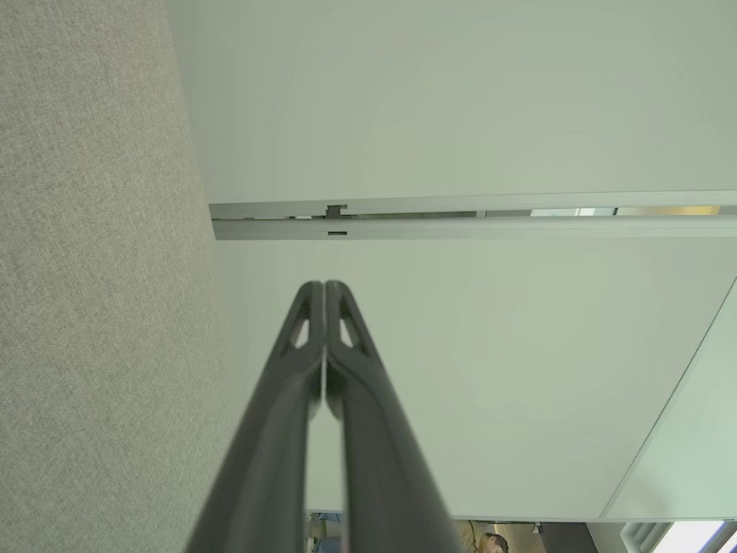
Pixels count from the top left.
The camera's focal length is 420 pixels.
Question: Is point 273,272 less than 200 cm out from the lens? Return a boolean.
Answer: True

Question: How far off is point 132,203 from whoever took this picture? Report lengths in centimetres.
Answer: 25.4 cm or so.

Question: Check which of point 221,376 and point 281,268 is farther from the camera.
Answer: Farther: point 281,268

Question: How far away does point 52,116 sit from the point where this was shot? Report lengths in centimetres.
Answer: Somewhere near 18.2 cm.

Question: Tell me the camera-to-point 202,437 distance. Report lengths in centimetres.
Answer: Close to 36.5 cm.

